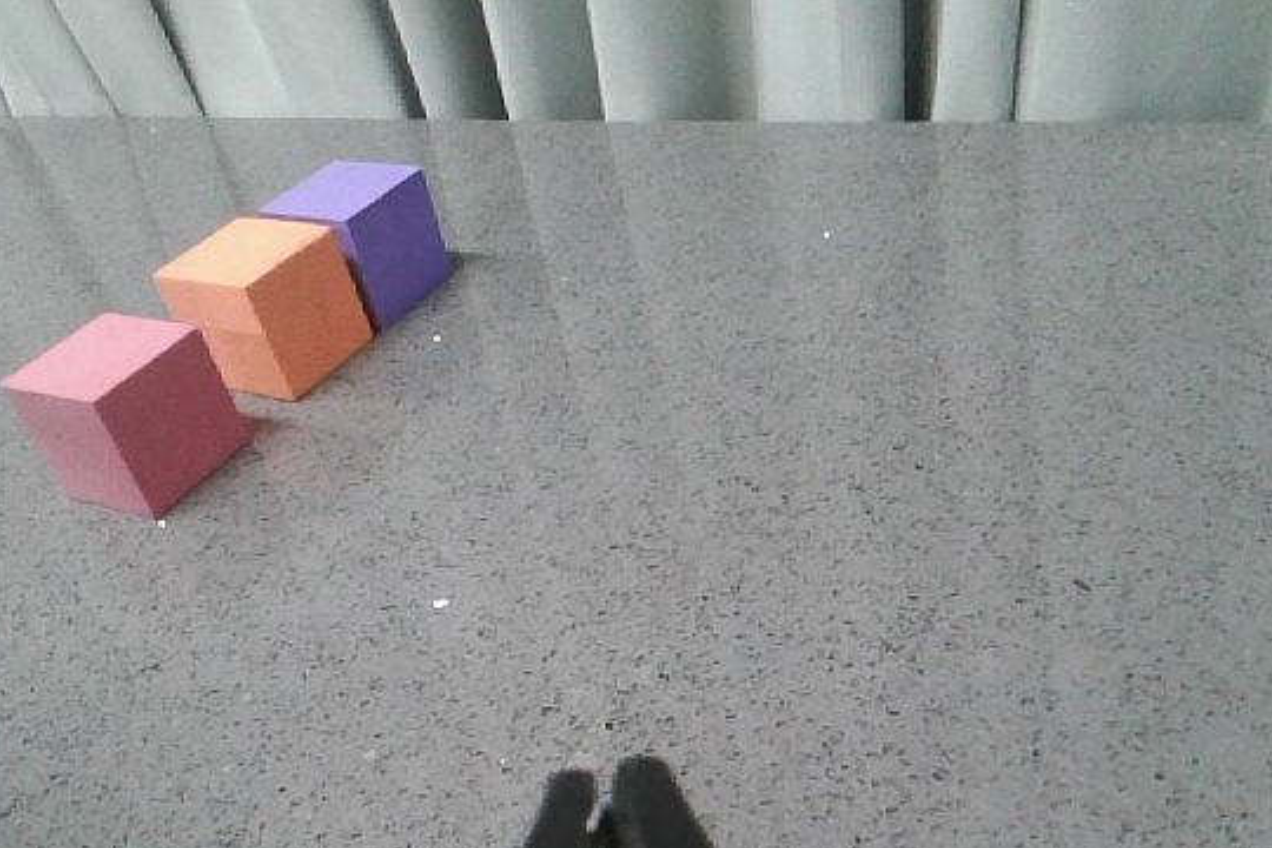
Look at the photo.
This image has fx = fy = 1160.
> What's the grasp width for the pink cube seen at column 128, row 411 in centimetres?
8.2 cm
> Compute the norm of the vector from the pink cube seen at column 128, row 411 to the orange cube seen at column 265, row 286. I need it in centimetres.
8.9 cm
